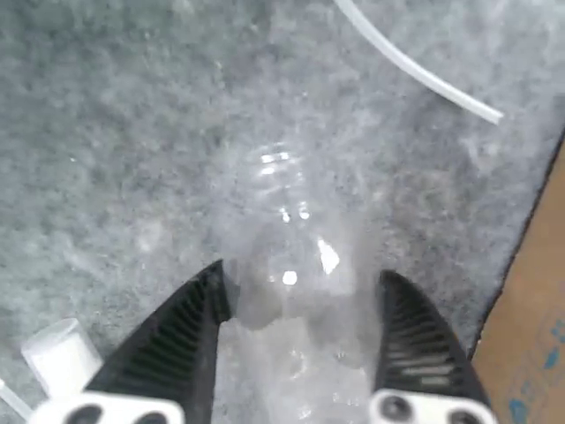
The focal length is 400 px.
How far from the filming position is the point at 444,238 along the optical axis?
0.154 m

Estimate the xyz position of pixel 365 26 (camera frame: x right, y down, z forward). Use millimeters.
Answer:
(26, -56, 122)

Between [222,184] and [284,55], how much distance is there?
0.045m

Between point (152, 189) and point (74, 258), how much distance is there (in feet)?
0.121

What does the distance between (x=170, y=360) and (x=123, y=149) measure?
68mm

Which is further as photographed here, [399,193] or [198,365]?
[399,193]

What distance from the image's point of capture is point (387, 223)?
14.8cm

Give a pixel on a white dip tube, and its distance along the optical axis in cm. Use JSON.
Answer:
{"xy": [415, 66], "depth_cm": 12.9}

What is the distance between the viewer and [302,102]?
0.128 meters

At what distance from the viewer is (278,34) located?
119mm

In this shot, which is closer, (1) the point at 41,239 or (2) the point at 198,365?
(2) the point at 198,365

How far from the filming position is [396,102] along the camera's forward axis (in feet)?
0.434

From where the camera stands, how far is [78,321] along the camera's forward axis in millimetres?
145

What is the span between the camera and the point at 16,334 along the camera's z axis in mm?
143

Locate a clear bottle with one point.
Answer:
[287, 266]

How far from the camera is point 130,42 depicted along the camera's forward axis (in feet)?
0.374

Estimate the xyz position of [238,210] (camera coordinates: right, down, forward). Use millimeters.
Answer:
(-14, 0, 139)

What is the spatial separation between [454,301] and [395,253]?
0.037 meters
